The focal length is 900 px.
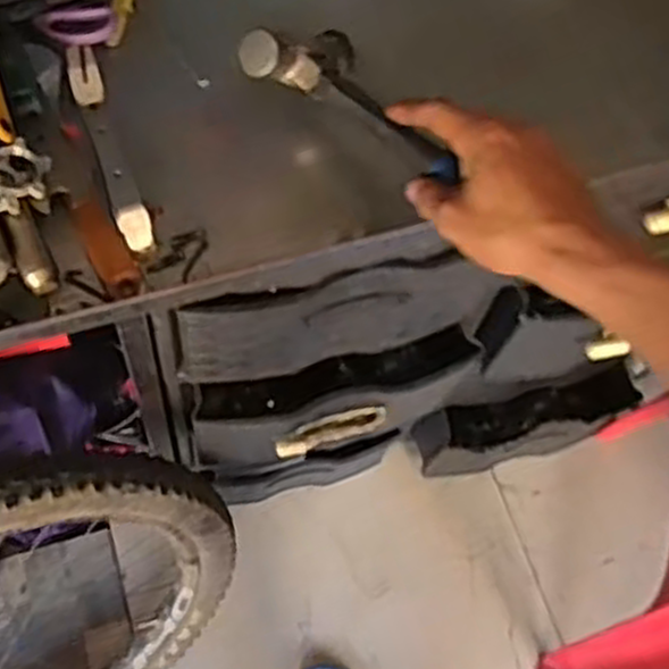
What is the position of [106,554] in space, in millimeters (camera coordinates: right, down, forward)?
(-344, 328, 1364)

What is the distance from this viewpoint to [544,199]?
19.78 inches

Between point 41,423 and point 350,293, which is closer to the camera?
point 350,293

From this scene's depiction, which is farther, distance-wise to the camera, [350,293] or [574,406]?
[574,406]

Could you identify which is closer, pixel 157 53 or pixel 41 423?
pixel 157 53

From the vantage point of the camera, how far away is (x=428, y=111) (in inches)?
21.80

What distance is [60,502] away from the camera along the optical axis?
2.663 ft

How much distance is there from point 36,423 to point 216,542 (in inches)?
11.30

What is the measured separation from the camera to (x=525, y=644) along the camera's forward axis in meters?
1.398

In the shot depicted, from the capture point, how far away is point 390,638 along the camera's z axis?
138.1cm

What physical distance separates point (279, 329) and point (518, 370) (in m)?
0.430

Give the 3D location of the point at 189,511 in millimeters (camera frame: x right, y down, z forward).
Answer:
(-153, 183, 952)

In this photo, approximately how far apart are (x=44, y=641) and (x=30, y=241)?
85.1cm

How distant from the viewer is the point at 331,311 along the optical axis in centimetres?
78.5

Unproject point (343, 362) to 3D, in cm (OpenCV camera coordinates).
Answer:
(0.8, 3.0, 101.5)

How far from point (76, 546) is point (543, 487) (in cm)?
72.0

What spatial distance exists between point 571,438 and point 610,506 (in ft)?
0.598

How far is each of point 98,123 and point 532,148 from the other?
0.337 m

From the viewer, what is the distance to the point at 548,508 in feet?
4.837

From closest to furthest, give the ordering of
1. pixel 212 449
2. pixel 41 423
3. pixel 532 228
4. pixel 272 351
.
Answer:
pixel 532 228 < pixel 272 351 < pixel 212 449 < pixel 41 423

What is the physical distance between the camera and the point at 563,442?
4.448ft

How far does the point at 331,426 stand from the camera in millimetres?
940

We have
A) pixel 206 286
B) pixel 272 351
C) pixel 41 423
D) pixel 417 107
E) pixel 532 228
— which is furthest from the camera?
pixel 41 423
